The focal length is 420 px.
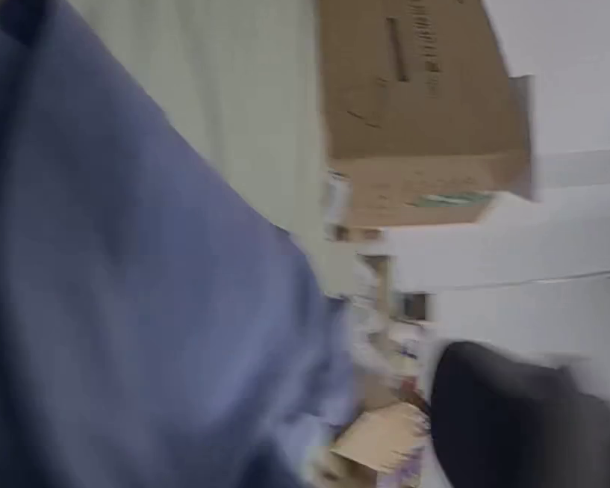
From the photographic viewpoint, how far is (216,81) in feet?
0.685

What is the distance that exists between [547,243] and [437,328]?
46.04 inches

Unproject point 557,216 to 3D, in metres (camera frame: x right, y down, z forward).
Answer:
(1.993, -0.130, 3.016)

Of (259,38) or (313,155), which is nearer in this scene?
(259,38)

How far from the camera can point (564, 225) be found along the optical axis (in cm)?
327.2

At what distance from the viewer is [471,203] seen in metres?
1.193

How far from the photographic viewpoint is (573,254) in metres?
3.237

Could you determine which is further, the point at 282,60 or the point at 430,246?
the point at 430,246

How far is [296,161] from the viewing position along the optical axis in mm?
489

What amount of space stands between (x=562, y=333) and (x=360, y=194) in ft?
9.946

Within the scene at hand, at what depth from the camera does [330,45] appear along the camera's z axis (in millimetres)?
1011

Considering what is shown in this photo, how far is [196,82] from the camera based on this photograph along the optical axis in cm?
18.2

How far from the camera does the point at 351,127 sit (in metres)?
0.948

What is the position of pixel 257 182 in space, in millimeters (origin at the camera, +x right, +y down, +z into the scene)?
(-33, -43, 299)

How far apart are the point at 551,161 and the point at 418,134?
73.64 inches

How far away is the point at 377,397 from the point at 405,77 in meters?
1.166

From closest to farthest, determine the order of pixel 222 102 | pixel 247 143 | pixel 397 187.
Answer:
pixel 222 102
pixel 247 143
pixel 397 187

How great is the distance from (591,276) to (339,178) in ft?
11.319

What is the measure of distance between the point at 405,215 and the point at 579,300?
9.502 feet

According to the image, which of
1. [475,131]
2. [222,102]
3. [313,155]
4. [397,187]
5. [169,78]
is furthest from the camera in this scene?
[397,187]

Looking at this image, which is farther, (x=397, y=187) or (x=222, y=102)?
(x=397, y=187)

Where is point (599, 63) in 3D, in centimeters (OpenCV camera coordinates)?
(127.3, -66.5, 141.9)

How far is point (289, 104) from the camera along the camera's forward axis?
44.3 centimetres
